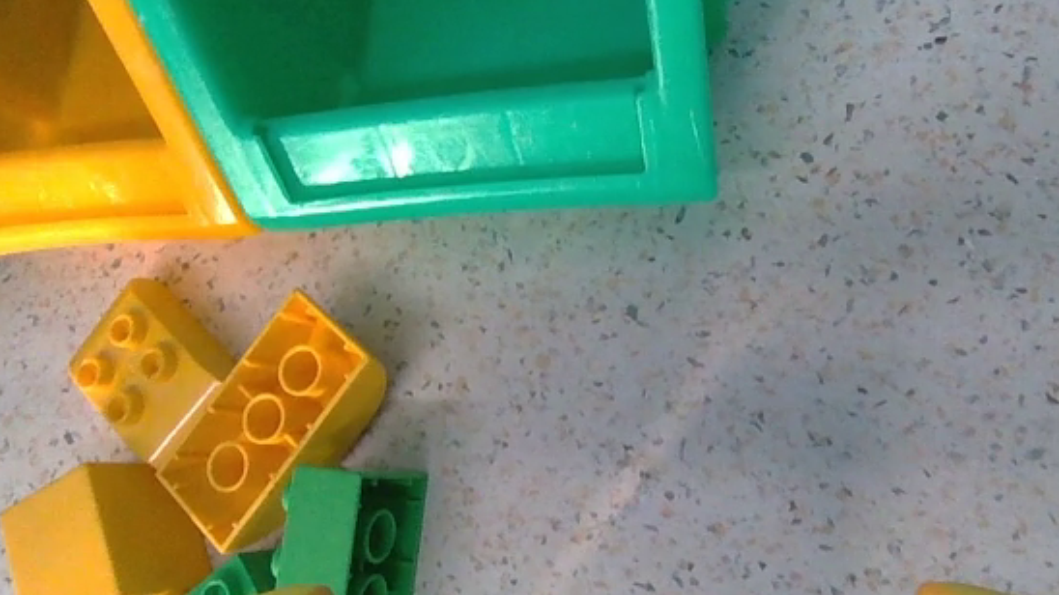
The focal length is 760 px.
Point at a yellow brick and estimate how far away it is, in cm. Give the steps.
Position in the image: (147, 366)
Opposite edges: (107, 417), (192, 316)
Span in pixels = √((192 - 107)² + (417 - 316)²) = 132 px
Actual span ≈ 3.6 cm
Depth = focal length · actual span / span in pixels = 760 · 3.6 / 132 = 20.7 cm
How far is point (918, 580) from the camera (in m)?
0.17
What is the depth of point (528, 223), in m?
0.21
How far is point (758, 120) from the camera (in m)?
0.20
